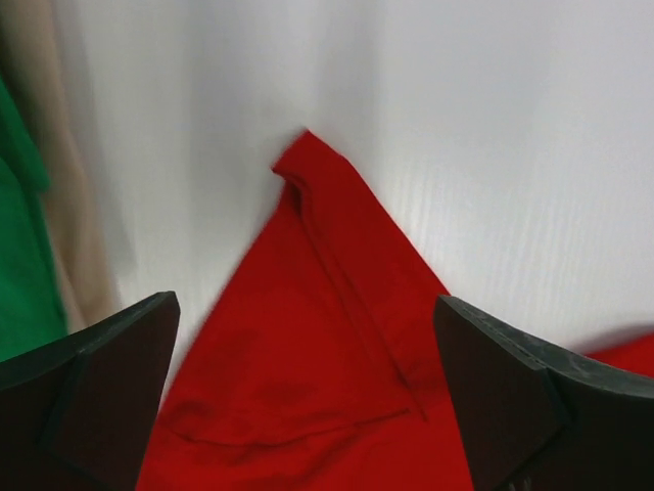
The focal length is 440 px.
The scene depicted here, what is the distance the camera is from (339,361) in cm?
22.6

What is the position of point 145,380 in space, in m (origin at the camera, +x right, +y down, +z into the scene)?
(-0.049, 0.037, 0.118)

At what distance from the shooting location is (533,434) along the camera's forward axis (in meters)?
0.085

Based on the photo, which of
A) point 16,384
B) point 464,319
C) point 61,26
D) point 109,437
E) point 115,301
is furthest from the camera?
point 115,301

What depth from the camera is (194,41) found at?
0.176 metres

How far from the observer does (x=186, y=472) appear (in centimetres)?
22.5

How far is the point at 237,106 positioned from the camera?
0.185 meters

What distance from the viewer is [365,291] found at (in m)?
0.217

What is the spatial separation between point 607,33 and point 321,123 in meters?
0.142

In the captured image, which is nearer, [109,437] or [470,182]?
[109,437]

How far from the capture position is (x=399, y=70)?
194mm

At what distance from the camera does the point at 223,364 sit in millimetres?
213

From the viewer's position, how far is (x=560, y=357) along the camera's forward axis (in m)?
0.091

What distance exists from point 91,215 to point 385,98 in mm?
136

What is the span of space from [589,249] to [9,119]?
0.266 m

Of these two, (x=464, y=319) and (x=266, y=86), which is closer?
(x=464, y=319)

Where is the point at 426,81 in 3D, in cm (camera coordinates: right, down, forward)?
(4.4, -7.3, 19.8)

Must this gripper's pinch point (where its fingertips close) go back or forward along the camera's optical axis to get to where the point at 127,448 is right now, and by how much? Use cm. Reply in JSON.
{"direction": "back", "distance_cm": 4.2}

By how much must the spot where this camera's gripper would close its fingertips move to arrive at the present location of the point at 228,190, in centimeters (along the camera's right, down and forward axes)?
(-3.6, -4.3, 4.5)

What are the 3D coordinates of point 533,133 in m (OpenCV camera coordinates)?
(0.100, -0.054, 0.215)

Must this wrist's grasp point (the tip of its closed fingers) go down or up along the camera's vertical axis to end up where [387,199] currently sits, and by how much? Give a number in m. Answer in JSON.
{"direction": "up", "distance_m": 0.040}

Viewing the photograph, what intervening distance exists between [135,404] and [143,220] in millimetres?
100

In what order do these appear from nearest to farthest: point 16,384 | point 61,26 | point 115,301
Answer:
point 16,384 → point 61,26 → point 115,301

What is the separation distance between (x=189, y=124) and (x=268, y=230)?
5.7 cm

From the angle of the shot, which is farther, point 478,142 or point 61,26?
point 478,142

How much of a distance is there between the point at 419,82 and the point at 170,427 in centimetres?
20.3

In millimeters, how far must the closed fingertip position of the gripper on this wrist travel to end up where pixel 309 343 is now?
76
